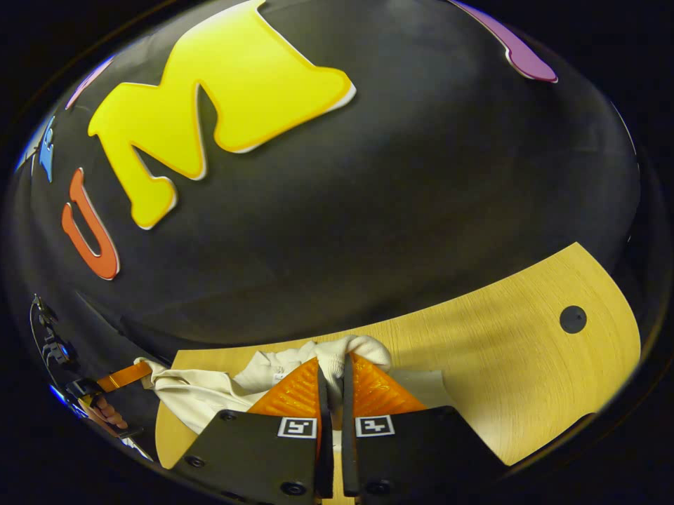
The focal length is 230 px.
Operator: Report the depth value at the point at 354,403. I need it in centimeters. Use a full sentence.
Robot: The camera sees the point at 354,403 at a depth of 7.9 centimeters.
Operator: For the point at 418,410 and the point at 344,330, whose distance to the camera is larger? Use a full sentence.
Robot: Looking at the point at 418,410 and the point at 344,330, the one further back is the point at 344,330.
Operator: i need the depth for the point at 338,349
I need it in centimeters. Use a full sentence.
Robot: The z-distance from the camera to the point at 338,349 is 13.1 centimeters.
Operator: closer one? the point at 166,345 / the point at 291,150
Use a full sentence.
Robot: Of the point at 166,345 and the point at 291,150, the one in front from the camera's view is the point at 291,150.
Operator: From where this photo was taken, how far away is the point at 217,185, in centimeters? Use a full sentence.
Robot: The depth of the point at 217,185 is 23.6 centimeters.
